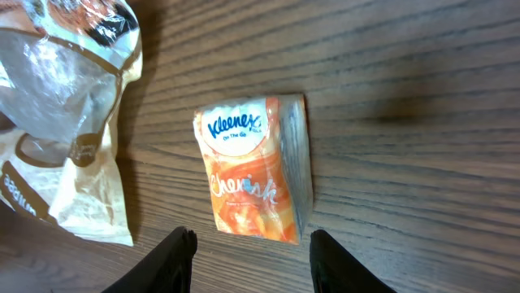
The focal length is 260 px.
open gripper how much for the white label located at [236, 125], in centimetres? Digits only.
2.3
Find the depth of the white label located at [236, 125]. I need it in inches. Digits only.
4.8
